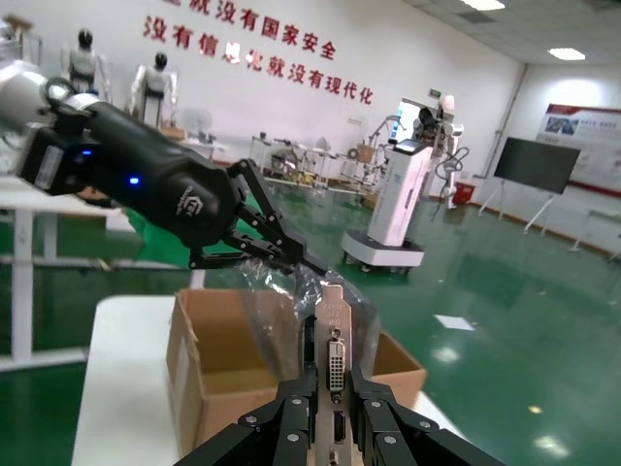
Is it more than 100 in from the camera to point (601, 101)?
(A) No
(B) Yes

(B) Yes

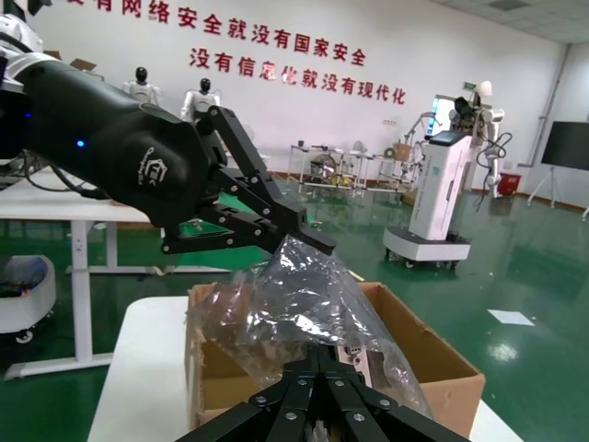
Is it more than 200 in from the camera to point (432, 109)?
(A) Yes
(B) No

(A) Yes

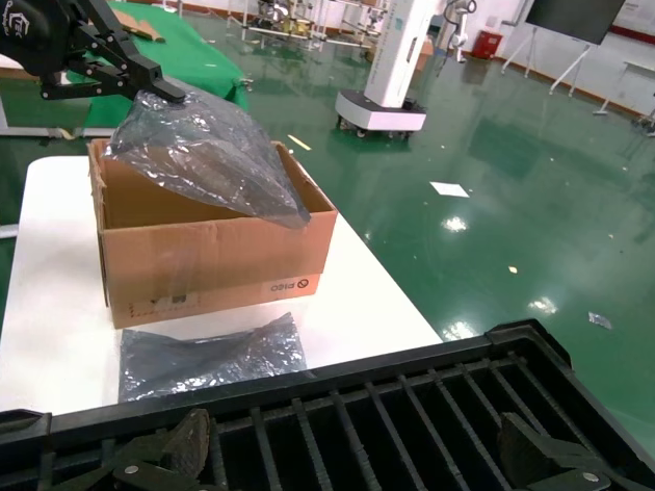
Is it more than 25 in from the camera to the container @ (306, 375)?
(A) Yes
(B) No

(B) No

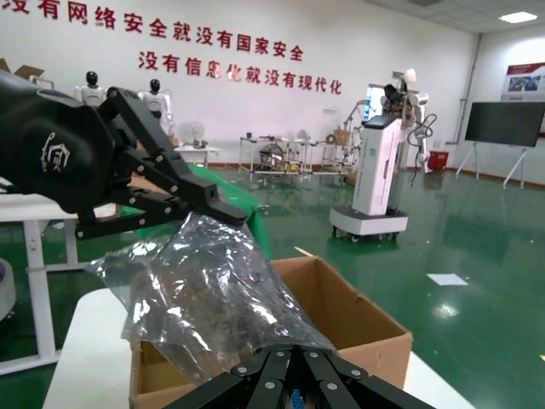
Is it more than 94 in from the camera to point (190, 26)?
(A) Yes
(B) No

(A) Yes

